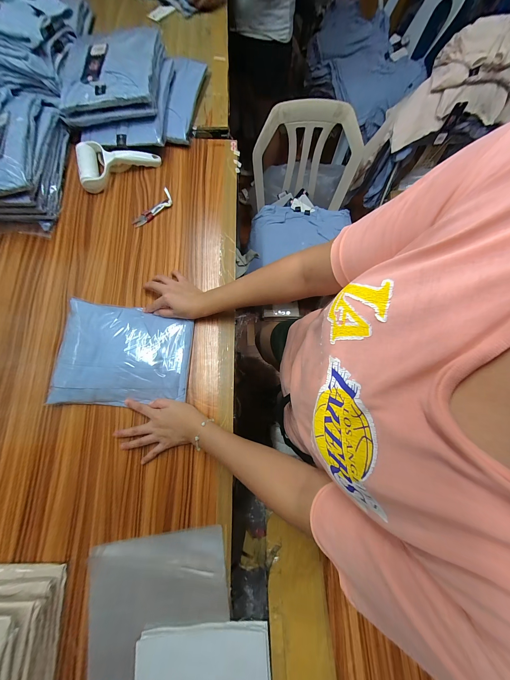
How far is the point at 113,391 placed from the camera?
451mm

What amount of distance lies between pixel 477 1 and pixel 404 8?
51.5 cm

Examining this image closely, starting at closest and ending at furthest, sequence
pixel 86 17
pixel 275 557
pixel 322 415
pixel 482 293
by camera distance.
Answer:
pixel 482 293
pixel 322 415
pixel 275 557
pixel 86 17

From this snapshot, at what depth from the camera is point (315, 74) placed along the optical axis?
4.497 ft

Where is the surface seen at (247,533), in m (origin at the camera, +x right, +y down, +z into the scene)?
(-0.016, 0.417, 0.500)

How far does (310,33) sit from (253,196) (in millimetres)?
825

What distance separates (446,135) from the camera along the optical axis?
894mm

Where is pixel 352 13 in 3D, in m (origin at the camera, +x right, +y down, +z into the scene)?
(0.556, -1.861, 1.322)

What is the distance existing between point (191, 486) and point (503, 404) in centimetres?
47.7

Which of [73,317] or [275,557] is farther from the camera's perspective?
[73,317]

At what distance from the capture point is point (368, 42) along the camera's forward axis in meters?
1.290

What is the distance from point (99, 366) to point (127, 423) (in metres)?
0.124

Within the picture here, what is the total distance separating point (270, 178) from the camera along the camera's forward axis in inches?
49.28

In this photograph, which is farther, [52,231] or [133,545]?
[52,231]

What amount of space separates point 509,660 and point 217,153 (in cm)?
85.3

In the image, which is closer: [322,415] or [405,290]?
[405,290]

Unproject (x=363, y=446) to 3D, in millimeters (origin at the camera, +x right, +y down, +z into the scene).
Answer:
(88, 86, 187)

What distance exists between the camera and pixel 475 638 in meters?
0.121

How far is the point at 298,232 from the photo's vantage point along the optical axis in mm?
1073

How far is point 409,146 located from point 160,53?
2.867 ft

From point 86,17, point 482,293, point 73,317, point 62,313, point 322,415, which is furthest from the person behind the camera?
point 86,17

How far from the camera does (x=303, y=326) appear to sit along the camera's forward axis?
59.0 cm

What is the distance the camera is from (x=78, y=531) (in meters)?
0.422
